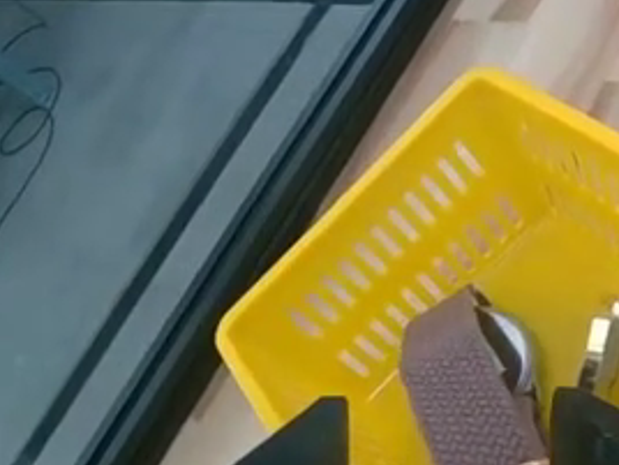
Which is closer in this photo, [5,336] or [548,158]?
[548,158]

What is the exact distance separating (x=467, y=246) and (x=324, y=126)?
0.102 meters

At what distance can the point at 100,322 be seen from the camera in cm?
197.5

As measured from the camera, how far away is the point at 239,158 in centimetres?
199.6

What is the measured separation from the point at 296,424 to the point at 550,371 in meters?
0.140

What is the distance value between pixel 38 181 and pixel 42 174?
0.093 ft

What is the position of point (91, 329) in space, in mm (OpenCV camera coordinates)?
(-555, 253, 1978)

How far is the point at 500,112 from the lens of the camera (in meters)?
0.218

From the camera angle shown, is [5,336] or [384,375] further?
[5,336]

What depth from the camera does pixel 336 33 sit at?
2.046 meters

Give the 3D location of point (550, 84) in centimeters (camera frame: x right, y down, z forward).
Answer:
(9.1, -5.5, 27.8)

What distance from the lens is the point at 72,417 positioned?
1.827 m

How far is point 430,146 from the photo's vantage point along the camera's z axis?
0.728ft

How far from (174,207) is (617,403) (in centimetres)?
191.4

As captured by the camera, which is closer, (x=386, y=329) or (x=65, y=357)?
(x=386, y=329)

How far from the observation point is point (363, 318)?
0.771 ft

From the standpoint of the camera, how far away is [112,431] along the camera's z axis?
0.292 m

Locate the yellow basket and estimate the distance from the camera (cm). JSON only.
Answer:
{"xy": [336, 308], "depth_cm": 23.0}
